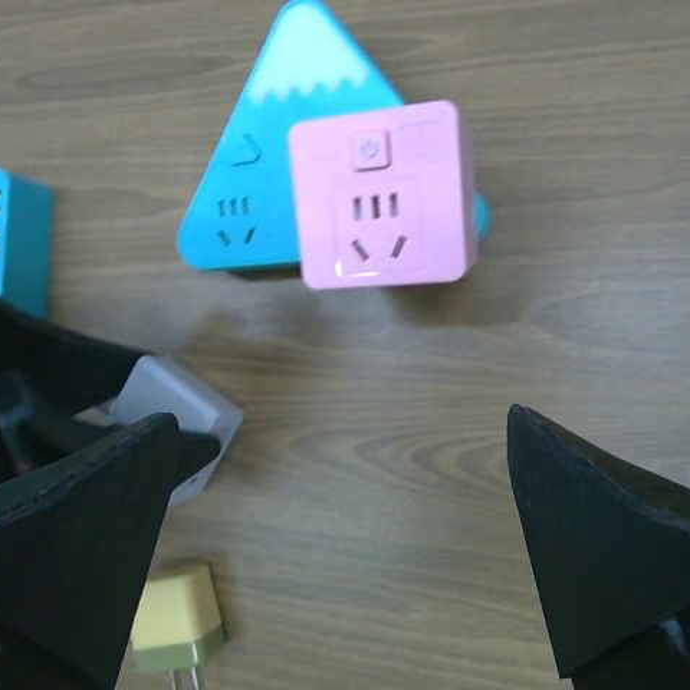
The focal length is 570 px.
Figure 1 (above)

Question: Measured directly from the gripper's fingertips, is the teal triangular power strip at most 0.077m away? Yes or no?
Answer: No.

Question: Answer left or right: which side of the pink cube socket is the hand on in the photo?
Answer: Left.

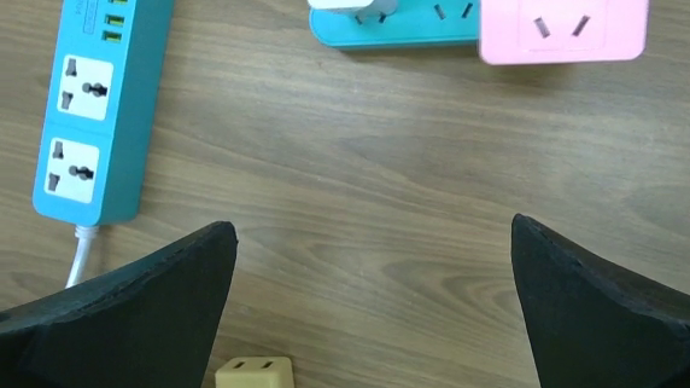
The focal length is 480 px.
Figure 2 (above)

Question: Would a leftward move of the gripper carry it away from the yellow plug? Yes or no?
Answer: No.

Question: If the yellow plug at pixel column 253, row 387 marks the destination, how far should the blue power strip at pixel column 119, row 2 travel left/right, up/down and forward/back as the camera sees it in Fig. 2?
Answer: Right by 0.080m; down by 0.219m; back by 0.007m.

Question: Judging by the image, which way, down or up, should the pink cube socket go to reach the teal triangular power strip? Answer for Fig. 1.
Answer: Up.

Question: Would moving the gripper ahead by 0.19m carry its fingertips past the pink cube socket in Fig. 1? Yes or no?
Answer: Yes.

